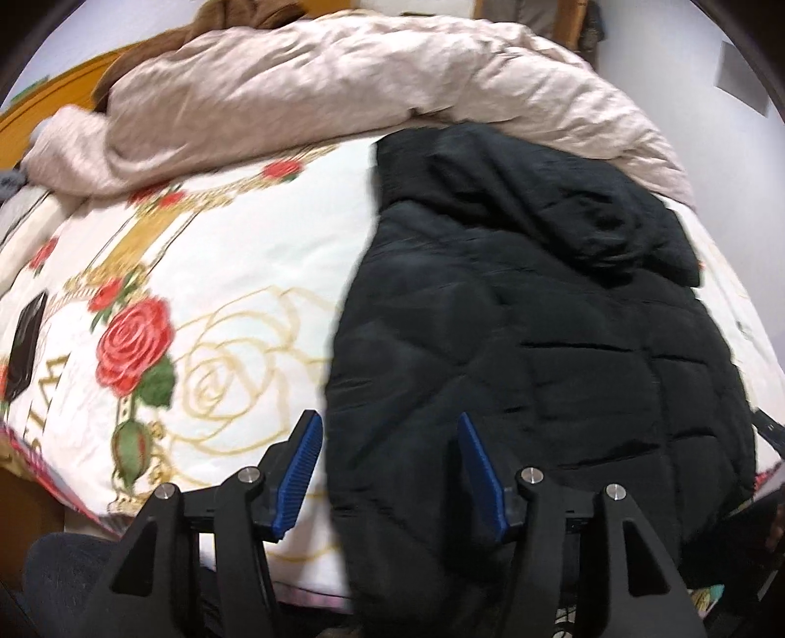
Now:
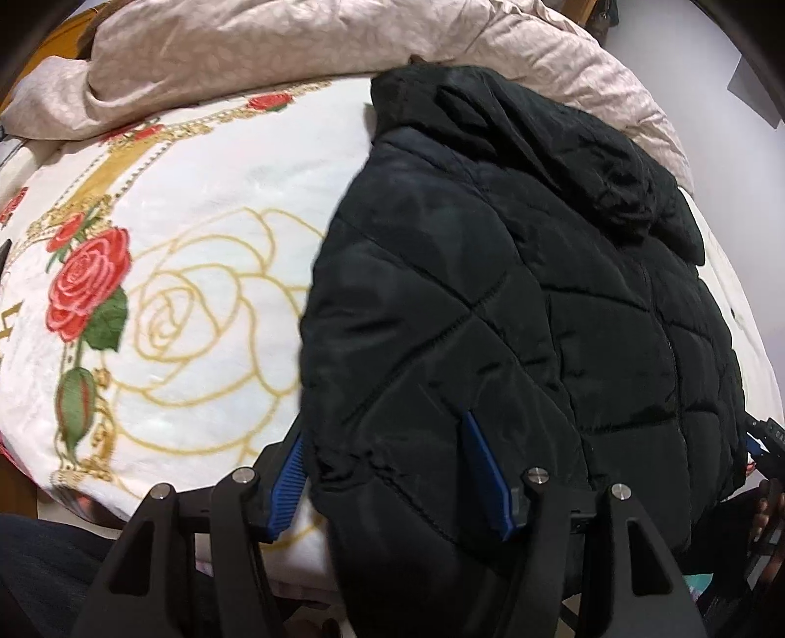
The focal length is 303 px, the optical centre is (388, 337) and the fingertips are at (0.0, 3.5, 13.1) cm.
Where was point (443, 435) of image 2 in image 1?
[433, 475]
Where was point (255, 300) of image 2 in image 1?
[283, 370]
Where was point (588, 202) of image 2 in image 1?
[572, 253]
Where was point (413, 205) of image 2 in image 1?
[408, 287]
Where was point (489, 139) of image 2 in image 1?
[480, 202]
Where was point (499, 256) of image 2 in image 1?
[484, 322]
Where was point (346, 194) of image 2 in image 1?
[352, 276]
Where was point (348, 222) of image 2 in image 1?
[354, 305]
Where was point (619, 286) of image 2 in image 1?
[601, 333]
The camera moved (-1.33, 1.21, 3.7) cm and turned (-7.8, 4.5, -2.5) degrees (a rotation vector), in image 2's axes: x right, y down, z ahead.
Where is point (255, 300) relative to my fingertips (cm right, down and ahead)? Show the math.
Match in image 1: (283, 370)
Lens distortion: too large to triangulate
Depth ~ 14.4 cm
Right of the camera ~ -6.8 cm
Down from the camera ~ -1.9 cm
From the fingertips = (right, down, depth) - fingertips = (-6.8, -1.9, 14.4) - (0.0, 3.5, 13.1) = (-6.8, -5.4, 1.3) cm
Between the fingers? no
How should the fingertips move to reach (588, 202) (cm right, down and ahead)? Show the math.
Match in image 1: (572, 253)
Lens distortion: too large to triangulate
Depth ~ 19.5 cm
Right of the camera ~ 17.0 cm
Down from the camera ~ -11.4 cm
From the fingertips = (right, down, depth) - fingertips = (17.0, -11.4, 19.5) - (0.0, 3.5, 13.1) = (17.0, -14.9, 6.4) cm
Between the fingers? no
